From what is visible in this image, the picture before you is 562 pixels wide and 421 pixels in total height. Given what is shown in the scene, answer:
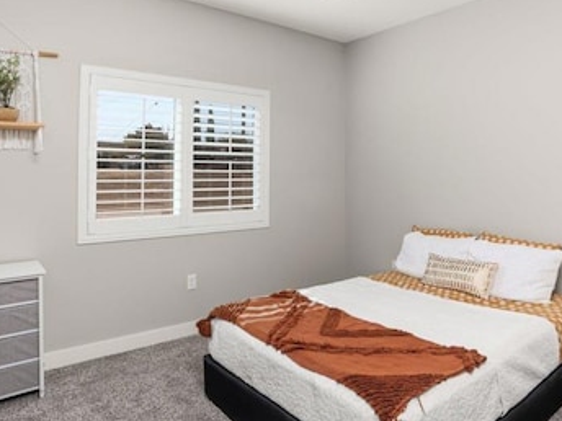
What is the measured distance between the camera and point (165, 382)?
3.05 metres

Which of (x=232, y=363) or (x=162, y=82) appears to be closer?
(x=232, y=363)

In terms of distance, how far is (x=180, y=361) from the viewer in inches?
132

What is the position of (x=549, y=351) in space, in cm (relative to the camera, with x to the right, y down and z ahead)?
(146, 76, 234)

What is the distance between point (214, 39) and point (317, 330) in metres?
2.63

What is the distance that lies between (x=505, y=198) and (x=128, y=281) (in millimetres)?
2954

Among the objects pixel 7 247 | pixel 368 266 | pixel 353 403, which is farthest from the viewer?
pixel 368 266

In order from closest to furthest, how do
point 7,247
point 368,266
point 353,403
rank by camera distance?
point 353,403 → point 7,247 → point 368,266

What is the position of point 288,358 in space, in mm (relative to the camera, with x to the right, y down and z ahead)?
(50, 681, 2159)

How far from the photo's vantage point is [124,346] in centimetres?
359

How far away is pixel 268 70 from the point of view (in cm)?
415

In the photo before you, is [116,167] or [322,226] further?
[322,226]

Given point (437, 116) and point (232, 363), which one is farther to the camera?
point (437, 116)

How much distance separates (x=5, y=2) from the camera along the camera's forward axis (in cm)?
302

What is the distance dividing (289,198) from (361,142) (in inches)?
37.7

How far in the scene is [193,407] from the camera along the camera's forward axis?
272 cm

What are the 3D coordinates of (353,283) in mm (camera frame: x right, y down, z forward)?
(564, 537, 3382)

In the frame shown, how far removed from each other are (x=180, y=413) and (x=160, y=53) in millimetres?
2567

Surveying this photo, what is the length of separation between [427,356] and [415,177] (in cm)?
229

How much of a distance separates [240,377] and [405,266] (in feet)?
5.70

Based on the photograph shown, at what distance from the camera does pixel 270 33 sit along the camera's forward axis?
414cm

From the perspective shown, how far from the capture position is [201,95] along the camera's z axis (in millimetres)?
3792

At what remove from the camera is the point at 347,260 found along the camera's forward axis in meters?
4.84
